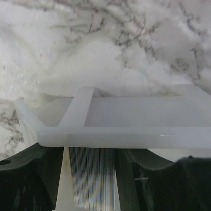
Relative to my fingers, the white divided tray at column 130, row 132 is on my right.
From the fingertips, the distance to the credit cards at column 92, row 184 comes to 4.4 centimeters.
